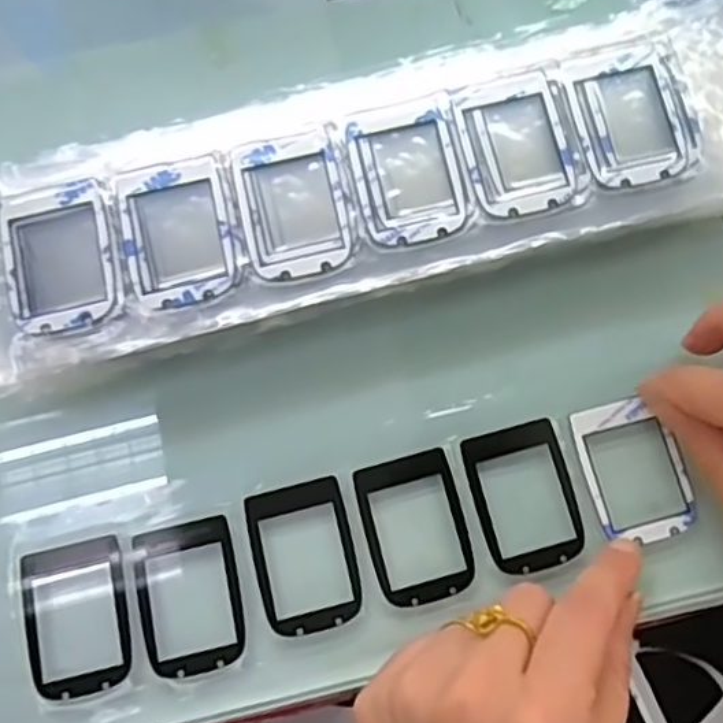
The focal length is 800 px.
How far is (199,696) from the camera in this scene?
11.70 inches

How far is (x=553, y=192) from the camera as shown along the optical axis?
0.891 feet

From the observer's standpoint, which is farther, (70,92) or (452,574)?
(70,92)

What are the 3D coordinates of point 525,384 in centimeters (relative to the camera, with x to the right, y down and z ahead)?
(6.2, 0.8, 30.2)

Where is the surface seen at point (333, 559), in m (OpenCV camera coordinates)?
(-0.010, 0.071, 0.299)

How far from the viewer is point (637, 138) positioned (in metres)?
0.272

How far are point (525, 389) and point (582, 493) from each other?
4.3cm

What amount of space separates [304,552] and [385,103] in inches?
6.51

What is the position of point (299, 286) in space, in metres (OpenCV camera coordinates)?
(-0.021, -0.026, 0.273)

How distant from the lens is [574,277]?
300mm

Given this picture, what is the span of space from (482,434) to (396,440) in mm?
32

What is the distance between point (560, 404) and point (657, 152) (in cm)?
9.8

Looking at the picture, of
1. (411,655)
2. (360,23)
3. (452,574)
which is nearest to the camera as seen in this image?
(411,655)

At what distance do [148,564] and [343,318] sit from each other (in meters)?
0.114

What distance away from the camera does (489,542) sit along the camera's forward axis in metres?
0.296

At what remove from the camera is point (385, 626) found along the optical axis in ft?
0.970

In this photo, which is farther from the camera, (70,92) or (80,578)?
(70,92)

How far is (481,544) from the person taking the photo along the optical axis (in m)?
0.296

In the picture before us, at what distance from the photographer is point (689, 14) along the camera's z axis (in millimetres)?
280

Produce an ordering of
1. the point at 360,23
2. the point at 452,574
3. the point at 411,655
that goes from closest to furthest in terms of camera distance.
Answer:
the point at 411,655 → the point at 452,574 → the point at 360,23

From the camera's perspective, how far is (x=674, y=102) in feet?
0.895

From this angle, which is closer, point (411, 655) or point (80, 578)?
point (411, 655)

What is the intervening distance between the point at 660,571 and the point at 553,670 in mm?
82
